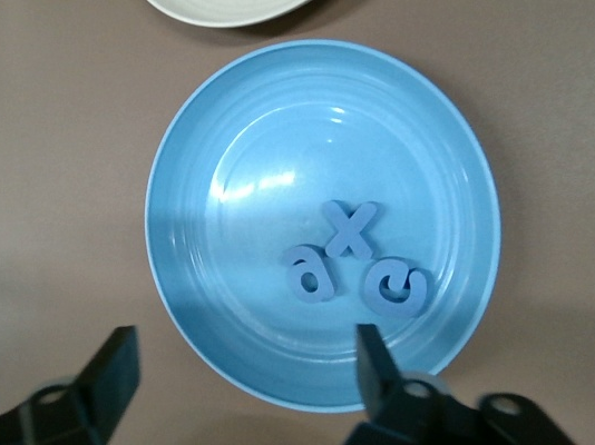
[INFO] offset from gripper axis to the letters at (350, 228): Right by 2.1 inches, up by 0.9 inches.
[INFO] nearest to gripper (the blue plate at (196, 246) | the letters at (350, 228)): The letters.
